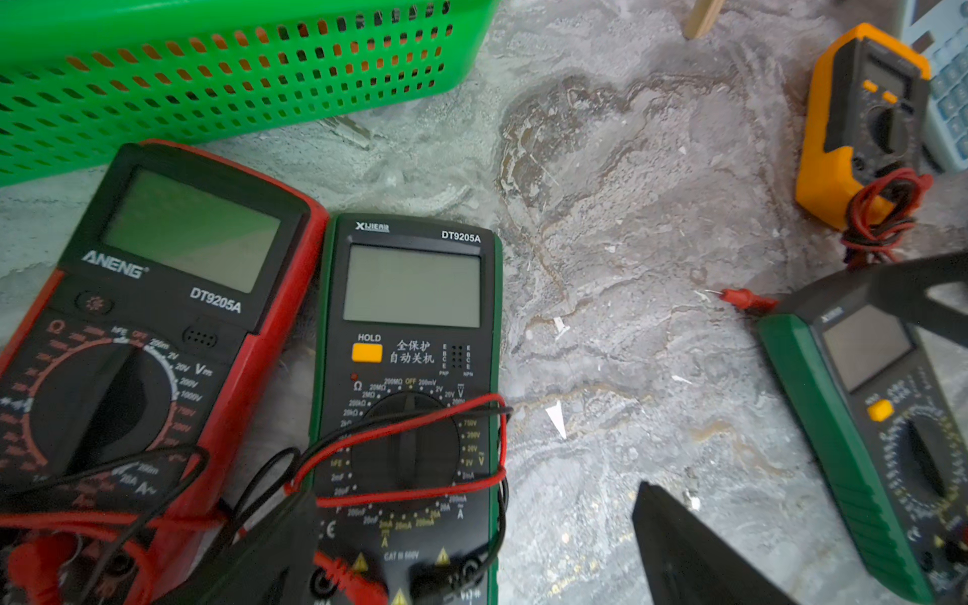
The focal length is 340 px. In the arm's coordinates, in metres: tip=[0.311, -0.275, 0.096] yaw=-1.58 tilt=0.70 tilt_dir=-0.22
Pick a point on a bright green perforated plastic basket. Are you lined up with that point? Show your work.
Bright green perforated plastic basket: pixel (116, 72)
Going straight down, the gripper lands at: (456, 464)
Error right in the picture ≈ -0.127 m
Error up in the picture ≈ 0.133 m
Picture right, in the arm's axes = (cos(yaw), sin(yaw)) = (cos(-1.58), sin(-1.58)) = (-0.009, -1.000)
Picture up, in the arm's axes = (-sin(yaw), cos(yaw)) = (1.000, -0.009)
Move = error right · picture right + error up · picture up = -0.127 · (-0.009, -1.000) + 0.133 · (1.000, -0.009) = (0.134, 0.126) m
Target = tip + move = (0.311, -0.275) + (0.134, 0.126) = (0.445, -0.149) m
Length of the move = √(0.134² + 0.126²) = 0.184 m
Lined up (within 0.02 m)? 0.184 ≥ 0.02, so no
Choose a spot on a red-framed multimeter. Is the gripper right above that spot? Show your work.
Red-framed multimeter: pixel (139, 356)
Going straight down, the gripper lands at: (456, 464)
Error right in the picture ≈ -0.122 m
Error up in the picture ≈ 0.041 m
Picture right, in the arm's axes = (cos(yaw), sin(yaw)) = (cos(-1.58), sin(-1.58)) = (-0.009, -1.000)
Picture up, in the arm's axes = (-sin(yaw), cos(yaw)) = (1.000, -0.009)
Move = error right · picture right + error up · picture up = -0.122 · (-0.009, -1.000) + 0.041 · (1.000, -0.009) = (0.042, 0.122) m
Target = tip + move = (0.311, -0.275) + (0.042, 0.122) = (0.353, -0.153) m
Length of the move = √(0.042² + 0.122²) = 0.129 m
Lined up (within 0.02 m)? 0.129 ≥ 0.02, so no
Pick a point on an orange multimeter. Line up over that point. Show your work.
Orange multimeter: pixel (868, 84)
Going straight down, the gripper lands at: (456, 464)
Error right in the picture ≈ 0.287 m
Error up in the picture ≈ 0.223 m
Picture right, in the arm's axes = (cos(yaw), sin(yaw)) = (cos(-1.58), sin(-1.58)) = (-0.009, -1.000)
Picture up, in the arm's axes = (-sin(yaw), cos(yaw)) = (1.000, -0.009)
Move = error right · picture right + error up · picture up = 0.287 · (-0.009, -1.000) + 0.223 · (1.000, -0.009) = (0.220, -0.289) m
Target = tip + move = (0.311, -0.275) + (0.220, -0.289) = (0.531, -0.564) m
Length of the move = √(0.220² + (-0.289)²) = 0.363 m
Lined up before the move (within 0.02 m)? 0.363 ≥ 0.02, so no
